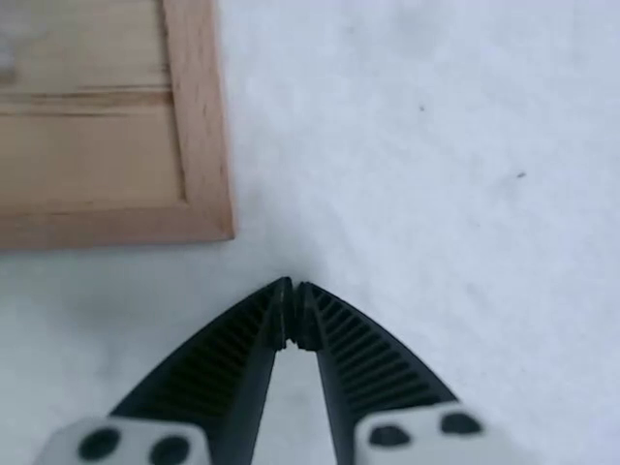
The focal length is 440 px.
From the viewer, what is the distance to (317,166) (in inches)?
4.51

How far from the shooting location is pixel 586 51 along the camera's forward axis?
109 millimetres

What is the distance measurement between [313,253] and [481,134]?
0.055m

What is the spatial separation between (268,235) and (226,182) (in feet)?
0.073

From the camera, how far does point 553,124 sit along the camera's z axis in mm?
114

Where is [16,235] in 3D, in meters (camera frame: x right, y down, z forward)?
(-0.074, 0.001, 0.107)

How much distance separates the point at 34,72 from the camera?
0.100 metres

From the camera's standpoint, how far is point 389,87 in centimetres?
11.0

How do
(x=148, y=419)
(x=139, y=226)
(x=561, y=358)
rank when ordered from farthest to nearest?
(x=561, y=358) > (x=139, y=226) > (x=148, y=419)

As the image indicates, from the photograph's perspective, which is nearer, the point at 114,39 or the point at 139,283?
the point at 114,39

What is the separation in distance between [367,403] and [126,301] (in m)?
0.076

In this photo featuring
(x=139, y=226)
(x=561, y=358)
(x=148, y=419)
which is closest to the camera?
(x=148, y=419)

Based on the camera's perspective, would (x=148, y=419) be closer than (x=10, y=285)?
Yes

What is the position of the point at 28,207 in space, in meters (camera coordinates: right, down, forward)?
(-0.072, -0.006, 0.108)

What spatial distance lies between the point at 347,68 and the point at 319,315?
6.1cm

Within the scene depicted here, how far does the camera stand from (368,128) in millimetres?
112

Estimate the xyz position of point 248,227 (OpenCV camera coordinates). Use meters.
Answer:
(-0.020, -0.002, 0.119)

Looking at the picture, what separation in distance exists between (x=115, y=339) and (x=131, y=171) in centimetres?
5.1

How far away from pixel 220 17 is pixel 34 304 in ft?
0.303

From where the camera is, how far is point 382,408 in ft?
0.269

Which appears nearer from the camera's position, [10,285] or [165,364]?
[165,364]

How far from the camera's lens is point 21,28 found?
98 mm

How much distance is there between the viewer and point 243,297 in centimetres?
12.5
